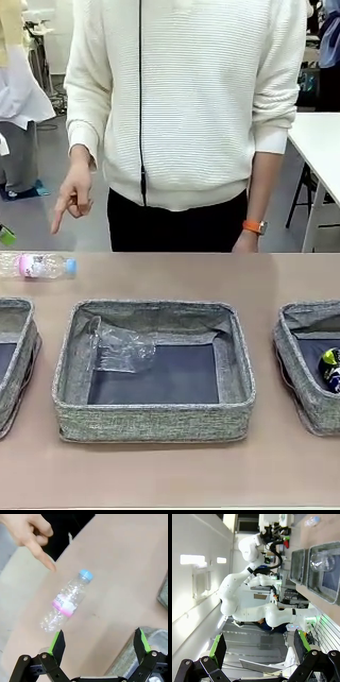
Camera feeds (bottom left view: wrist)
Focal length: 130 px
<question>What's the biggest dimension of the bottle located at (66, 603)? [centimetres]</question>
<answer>About 17.0 cm.</answer>
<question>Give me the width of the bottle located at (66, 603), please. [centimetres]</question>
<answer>About 5.4 cm.</answer>
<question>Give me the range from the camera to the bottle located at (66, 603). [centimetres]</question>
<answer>About 27.1 cm.</answer>
